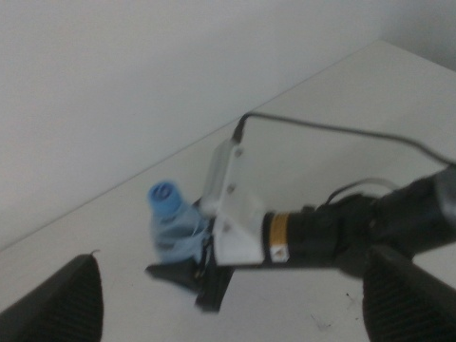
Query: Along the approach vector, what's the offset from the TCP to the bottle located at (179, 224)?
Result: 0.27 meters
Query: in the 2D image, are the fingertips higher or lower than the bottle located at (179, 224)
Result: Lower
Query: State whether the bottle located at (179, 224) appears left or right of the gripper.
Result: Left
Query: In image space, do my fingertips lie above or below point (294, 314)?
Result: Above
